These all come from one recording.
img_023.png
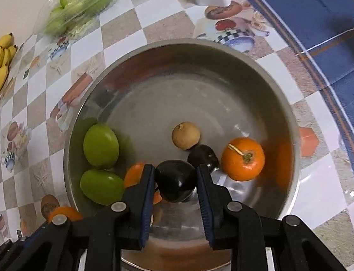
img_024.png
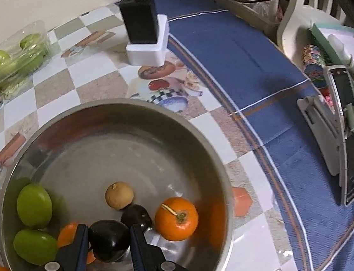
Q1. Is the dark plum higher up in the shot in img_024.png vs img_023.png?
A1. No.

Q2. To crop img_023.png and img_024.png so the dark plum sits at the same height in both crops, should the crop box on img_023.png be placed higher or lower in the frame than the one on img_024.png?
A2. Higher.

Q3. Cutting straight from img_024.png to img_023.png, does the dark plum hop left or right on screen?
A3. Right.

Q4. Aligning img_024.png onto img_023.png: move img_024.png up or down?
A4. Up.

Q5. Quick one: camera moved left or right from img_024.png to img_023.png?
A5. Left.

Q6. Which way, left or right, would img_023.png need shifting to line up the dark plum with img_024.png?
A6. Left.

